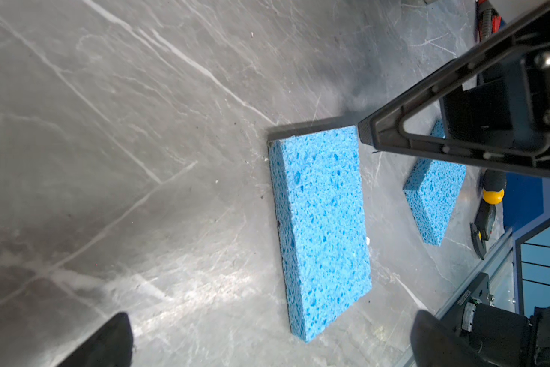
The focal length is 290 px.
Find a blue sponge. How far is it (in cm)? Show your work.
Position in the image: (315, 162)
Edge pixels: (311, 133), (333, 320)
Size in pixels = √((333 - 311)² + (320 - 133)²) = 188 px
Actual size ≈ 12.0 cm
Depth = focal length × actual size / size in pixels = 290 × 12.0 / 188 = 18.5 cm
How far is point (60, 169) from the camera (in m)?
0.110
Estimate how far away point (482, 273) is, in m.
0.445
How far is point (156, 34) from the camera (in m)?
0.134
